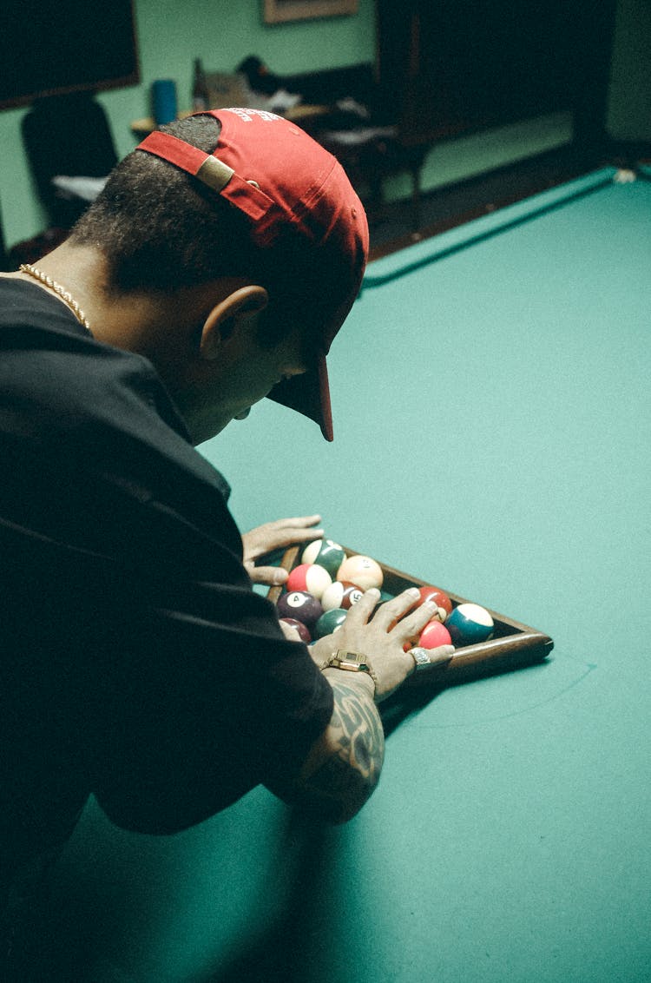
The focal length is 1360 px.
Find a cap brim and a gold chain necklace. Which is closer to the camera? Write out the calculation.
Cap brim: at (308, 395), depth ≈ 108.0 cm
Gold chain necklace: at (58, 291), depth ≈ 91.1 cm
Comparison: 91.1 < 108.0
Closer: gold chain necklace
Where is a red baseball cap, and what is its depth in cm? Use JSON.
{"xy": [290, 217], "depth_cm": 93.8}
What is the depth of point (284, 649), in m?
0.880
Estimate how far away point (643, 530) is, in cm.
138.7
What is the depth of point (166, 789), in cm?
86.5
